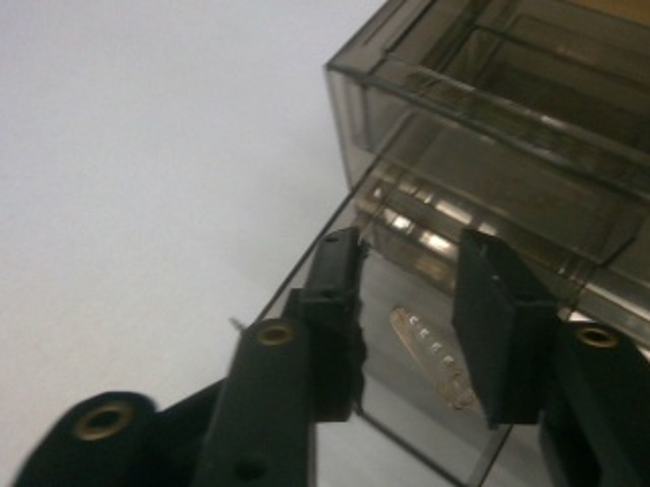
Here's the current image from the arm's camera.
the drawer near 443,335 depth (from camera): 18 cm
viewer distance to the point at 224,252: 21 cm
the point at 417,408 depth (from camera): 17 cm
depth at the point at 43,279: 22 cm
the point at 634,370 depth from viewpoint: 6 cm
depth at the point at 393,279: 19 cm
